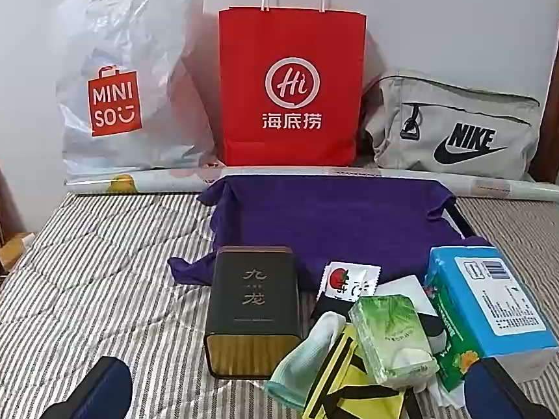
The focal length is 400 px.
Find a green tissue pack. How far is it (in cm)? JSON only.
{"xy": [390, 336], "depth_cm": 30.3}
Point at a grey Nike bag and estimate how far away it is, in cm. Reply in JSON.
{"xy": [423, 122], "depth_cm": 63.1}
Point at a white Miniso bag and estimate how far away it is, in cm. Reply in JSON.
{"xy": [127, 95], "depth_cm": 51.6}
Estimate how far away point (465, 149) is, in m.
0.633
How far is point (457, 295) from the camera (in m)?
0.365
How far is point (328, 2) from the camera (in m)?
0.618
